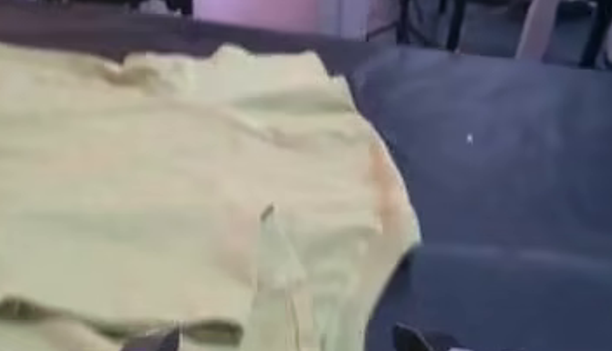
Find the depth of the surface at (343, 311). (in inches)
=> 11.4
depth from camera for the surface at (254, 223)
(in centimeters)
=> 33.8
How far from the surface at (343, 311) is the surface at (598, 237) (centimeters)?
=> 17.6
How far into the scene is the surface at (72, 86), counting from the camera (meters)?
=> 0.476
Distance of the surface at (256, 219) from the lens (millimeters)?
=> 342
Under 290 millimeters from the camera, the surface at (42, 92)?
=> no
